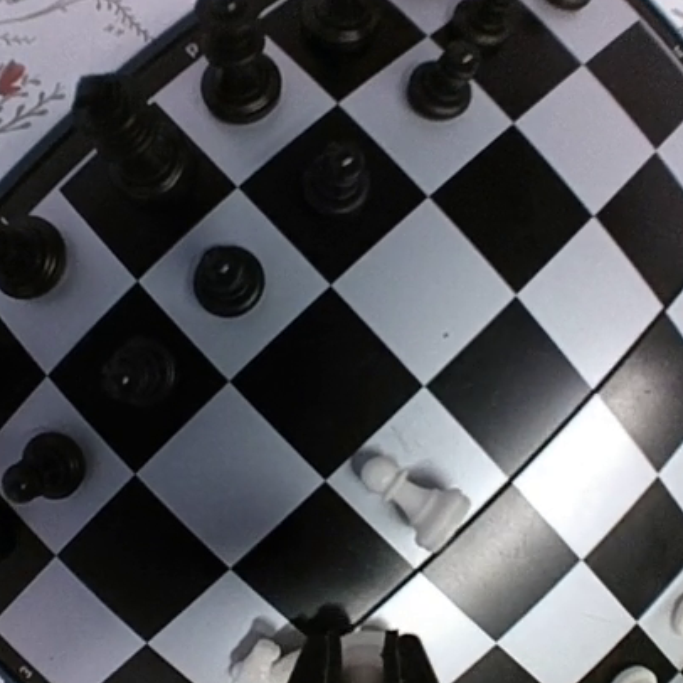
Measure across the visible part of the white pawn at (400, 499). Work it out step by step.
True size ≈ 2.5 cm
Edge pixels: (360, 479), (457, 527)
Size in pixels = √((457 - 360)² + (527 - 479)²) = 108 px
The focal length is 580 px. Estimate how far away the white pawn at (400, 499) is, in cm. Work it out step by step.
Depth = focal length · true size / size in pixels = 580 · 2.5 / 108 = 13.4 cm
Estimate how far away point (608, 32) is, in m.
0.136
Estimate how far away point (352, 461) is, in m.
0.131
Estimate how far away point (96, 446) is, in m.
0.124
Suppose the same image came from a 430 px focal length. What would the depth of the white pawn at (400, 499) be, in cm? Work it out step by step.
Depth = focal length · true size / size in pixels = 430 · 2.5 / 108 = 10.0 cm
